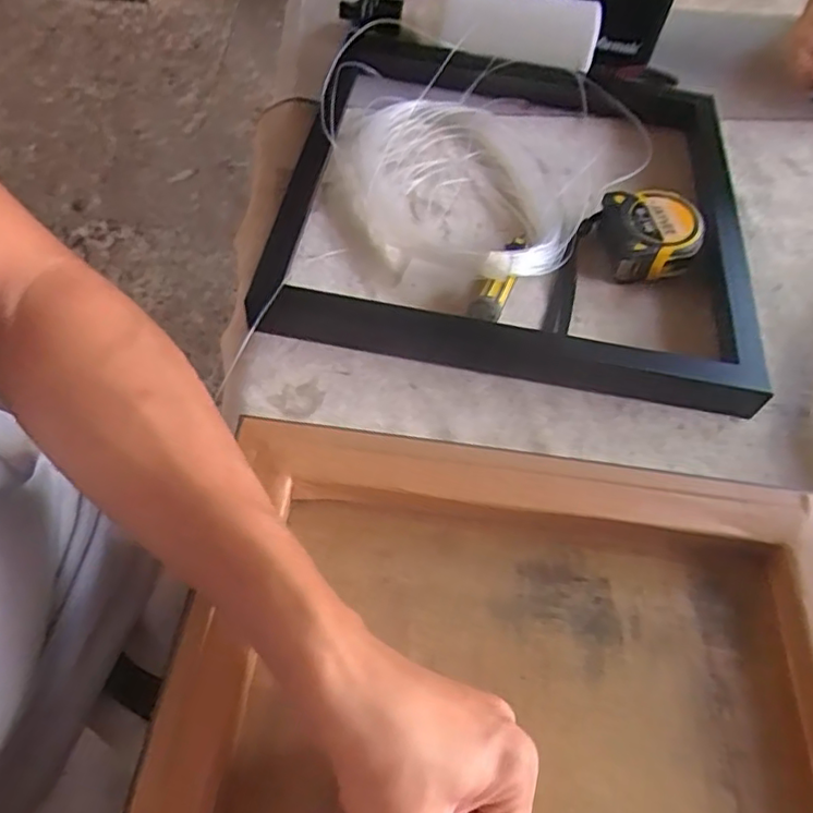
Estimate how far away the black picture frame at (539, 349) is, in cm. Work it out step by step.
Opposite edges: (245, 293), (771, 389)
True size ~ 41.2 cm
Size in the image = sqrt((771 - 245)**2 + (389 - 293)**2) = 535 px
Focal length ~ 660 px
Depth = focal length * true size / size in the image = 660 * 41.2 / 535 = 50.8 cm
